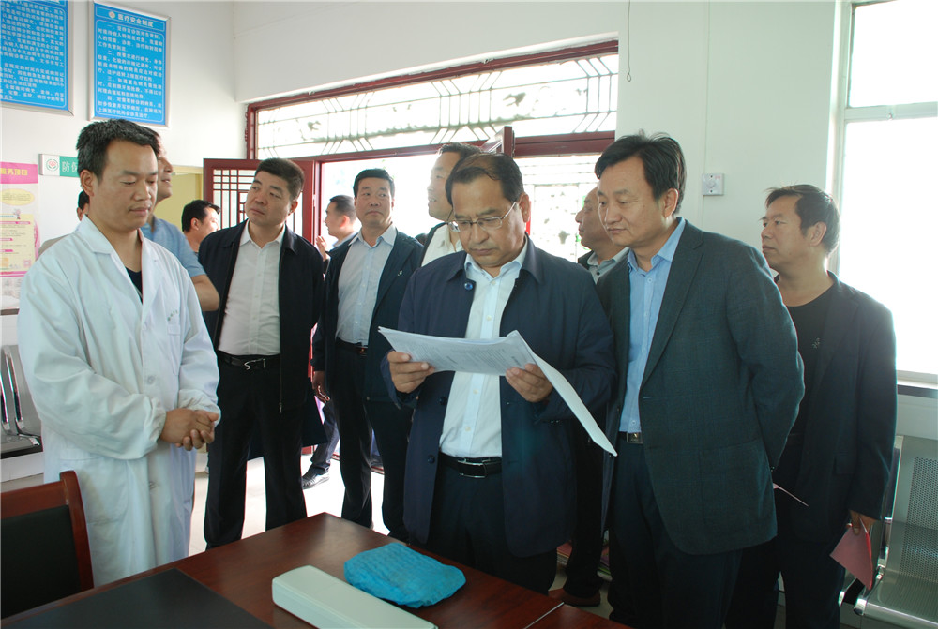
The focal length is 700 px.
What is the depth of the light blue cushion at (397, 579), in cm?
132.7
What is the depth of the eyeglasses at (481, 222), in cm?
156.0
